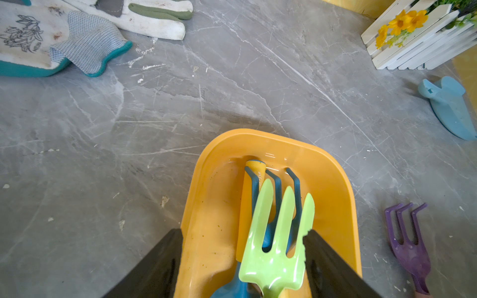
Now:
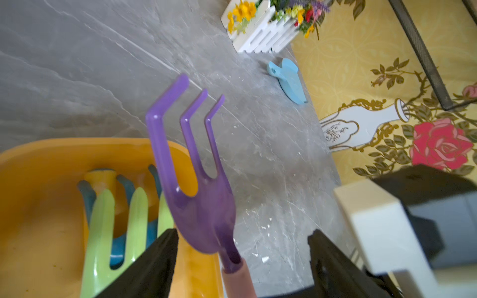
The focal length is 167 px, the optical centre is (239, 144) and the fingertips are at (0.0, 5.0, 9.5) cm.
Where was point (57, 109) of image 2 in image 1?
[233, 108]
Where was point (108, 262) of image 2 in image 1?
[262, 243]
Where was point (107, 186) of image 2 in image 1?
[262, 176]
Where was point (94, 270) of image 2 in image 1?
[252, 244]
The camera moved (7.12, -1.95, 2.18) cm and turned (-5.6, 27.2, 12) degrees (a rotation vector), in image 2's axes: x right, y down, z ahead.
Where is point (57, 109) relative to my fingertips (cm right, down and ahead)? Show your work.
Match in image 1: (233, 108)
Lens distortion: small
With the camera's turn undone = (233, 108) rotated by (5.6, -27.2, -12) degrees = (133, 95)
Parallax in x = 133 - 57 = 76 px
Pixels from centre = 133 - 239 = -106 px
Depth = (focal length × move right - pixels from centre × move ahead) / parallax = (167 × 7.12 - (-106) × 2.18) / 76 = (1189.04 - (-231.08)) / 76 = 1420.12 / 76 = 18.7 cm
Right of the camera ≈ -20.6 cm
Down from the camera ≈ -3.7 cm
From the fingertips = (right, down, depth) - fingertips = (-20.6, -3.7, 18.7) - (0.0, 5.0, 9.5) = (-20.6, -8.7, 9.2) cm
Between the fingers? no
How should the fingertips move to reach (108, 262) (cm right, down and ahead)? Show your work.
Match in image 1: (262, 243)
Lens distortion: small
With the camera's turn undone = (262, 243) rotated by (5.6, -27.2, -12) degrees = (200, 225)
Parallax in x = 200 - 108 = 92 px
Pixels from centre = 200 - 239 = -39 px
Depth = (focal length × move right - pixels from centre × move ahead) / parallax = (167 × 7.12 - (-39) × 2.18) / 92 = (1189.04 - (-85.02)) / 92 = 1274.06 / 92 = 13.8 cm
Right of the camera ≈ -10.9 cm
Down from the camera ≈ 9.2 cm
From the fingertips = (right, down, depth) - fingertips = (-10.9, 9.2, 13.8) - (0.0, 5.0, 9.5) = (-10.9, 4.2, 4.3) cm
Between the fingers? no
